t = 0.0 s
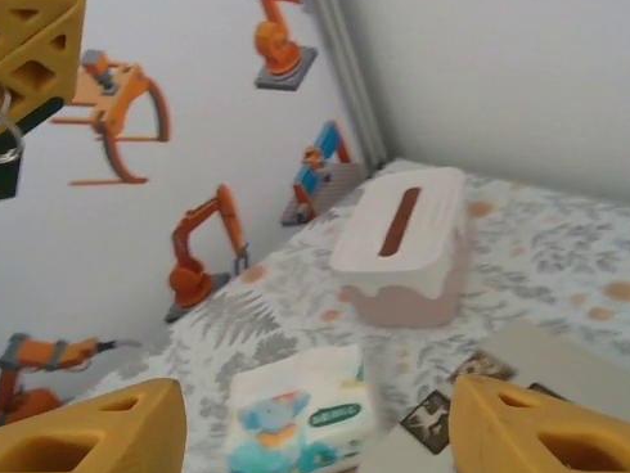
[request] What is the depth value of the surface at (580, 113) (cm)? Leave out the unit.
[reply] 61.0
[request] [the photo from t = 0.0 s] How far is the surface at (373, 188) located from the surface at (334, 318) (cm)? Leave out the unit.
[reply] 17.2
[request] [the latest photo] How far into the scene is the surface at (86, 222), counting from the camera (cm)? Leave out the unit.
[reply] 69.2
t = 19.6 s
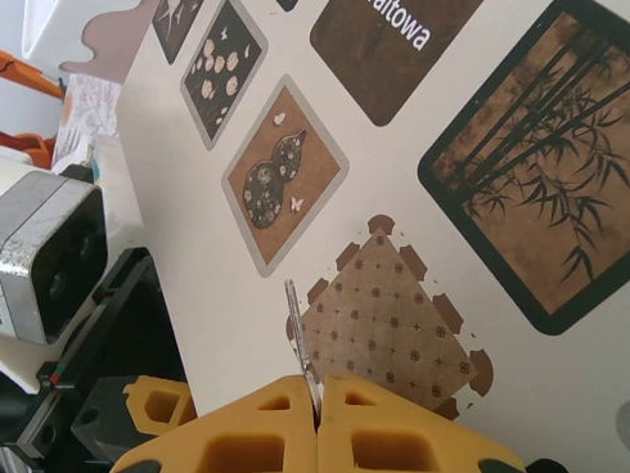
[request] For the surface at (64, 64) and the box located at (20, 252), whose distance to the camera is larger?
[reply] surface at (64, 64)
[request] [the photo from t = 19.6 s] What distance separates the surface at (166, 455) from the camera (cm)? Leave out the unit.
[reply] 6.7
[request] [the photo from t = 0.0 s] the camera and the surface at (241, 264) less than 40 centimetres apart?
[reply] nope
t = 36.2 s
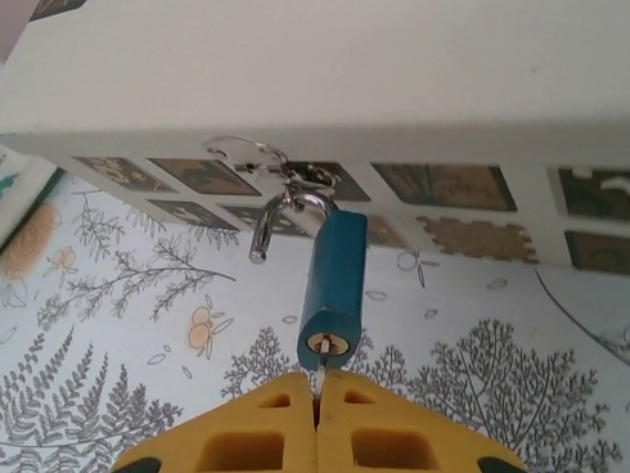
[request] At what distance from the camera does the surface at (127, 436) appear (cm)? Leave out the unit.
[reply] 19.7
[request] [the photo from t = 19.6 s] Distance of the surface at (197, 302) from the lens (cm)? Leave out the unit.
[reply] 15.6
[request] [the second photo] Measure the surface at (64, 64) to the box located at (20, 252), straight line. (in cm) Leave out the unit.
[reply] 28.8
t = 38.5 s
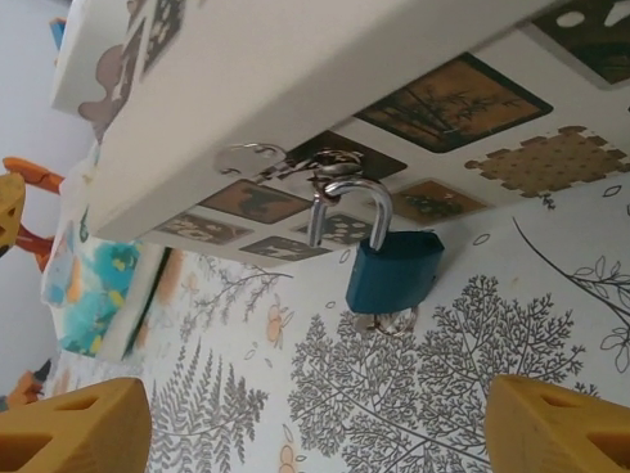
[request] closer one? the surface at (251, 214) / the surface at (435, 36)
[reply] surface at (435, 36)
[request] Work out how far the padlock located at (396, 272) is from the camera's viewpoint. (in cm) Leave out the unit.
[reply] 14.6
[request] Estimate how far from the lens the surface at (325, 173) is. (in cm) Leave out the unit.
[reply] 12.3
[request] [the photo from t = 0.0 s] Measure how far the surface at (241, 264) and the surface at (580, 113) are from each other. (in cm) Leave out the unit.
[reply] 54.7
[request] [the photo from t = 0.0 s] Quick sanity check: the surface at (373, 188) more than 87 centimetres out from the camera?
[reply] nope
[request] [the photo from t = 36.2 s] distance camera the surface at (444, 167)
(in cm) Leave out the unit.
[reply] 9.7
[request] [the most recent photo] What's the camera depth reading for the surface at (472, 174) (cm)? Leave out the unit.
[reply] 12.5
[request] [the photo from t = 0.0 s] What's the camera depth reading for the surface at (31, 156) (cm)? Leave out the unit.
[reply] 63.1
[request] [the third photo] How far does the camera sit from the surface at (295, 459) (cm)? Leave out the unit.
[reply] 6.6
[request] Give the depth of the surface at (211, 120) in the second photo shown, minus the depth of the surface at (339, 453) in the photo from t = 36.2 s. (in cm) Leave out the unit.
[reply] 9.1
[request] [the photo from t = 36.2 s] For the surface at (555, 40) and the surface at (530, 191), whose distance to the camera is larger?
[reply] surface at (530, 191)
